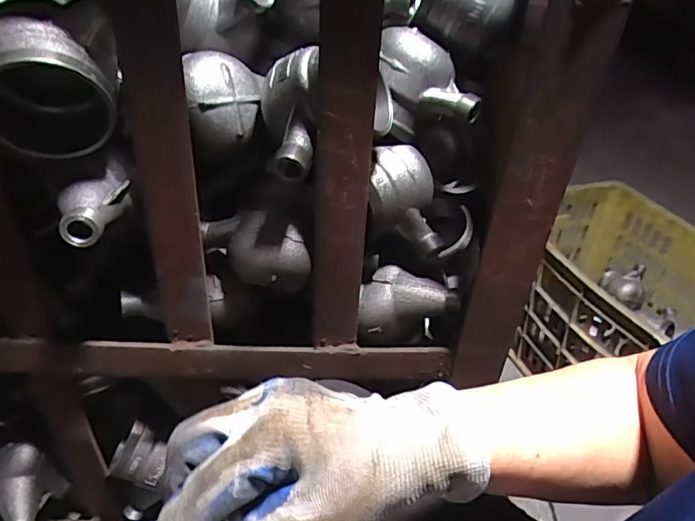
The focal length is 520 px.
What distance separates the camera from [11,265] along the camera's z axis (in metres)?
0.44

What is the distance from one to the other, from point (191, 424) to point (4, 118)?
243mm

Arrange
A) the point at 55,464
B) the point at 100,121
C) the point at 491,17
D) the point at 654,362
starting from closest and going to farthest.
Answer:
the point at 654,362 < the point at 100,121 < the point at 491,17 < the point at 55,464

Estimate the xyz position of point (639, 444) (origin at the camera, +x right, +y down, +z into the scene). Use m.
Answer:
(0.174, 0.110, 0.302)

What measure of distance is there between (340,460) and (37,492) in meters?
0.51

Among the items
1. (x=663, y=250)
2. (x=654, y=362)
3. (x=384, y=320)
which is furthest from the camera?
(x=663, y=250)

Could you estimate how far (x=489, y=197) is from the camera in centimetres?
53.4

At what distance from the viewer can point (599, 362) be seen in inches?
13.66

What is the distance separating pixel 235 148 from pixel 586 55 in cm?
25.6

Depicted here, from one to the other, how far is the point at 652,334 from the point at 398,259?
19.70 inches

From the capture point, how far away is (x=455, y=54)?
448mm

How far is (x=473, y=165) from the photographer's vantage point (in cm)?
50.1

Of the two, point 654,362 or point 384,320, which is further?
point 384,320

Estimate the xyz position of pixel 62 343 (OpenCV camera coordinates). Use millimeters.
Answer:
(-255, 75, 478)

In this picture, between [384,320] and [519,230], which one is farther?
[384,320]

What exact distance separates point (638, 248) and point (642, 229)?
4.5cm

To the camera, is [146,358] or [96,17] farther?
[146,358]

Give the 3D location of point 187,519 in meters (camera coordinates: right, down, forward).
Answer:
(-0.067, 0.109, 0.220)

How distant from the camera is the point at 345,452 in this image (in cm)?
22.6

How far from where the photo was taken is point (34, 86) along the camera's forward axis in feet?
1.18

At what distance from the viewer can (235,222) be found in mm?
427

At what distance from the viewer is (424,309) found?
1.525ft

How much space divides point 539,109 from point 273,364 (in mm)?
313
